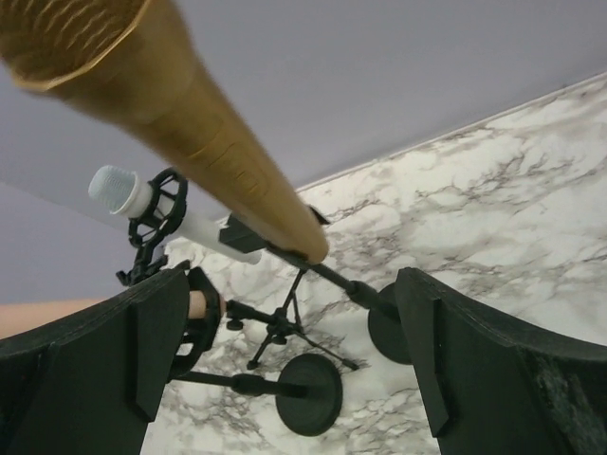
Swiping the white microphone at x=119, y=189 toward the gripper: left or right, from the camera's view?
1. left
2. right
2. right
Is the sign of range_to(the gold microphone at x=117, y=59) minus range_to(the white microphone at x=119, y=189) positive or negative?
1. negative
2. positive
1. negative
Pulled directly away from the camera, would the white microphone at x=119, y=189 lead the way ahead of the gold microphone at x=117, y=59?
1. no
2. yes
2. yes
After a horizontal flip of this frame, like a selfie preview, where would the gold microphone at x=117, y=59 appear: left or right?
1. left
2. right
2. right
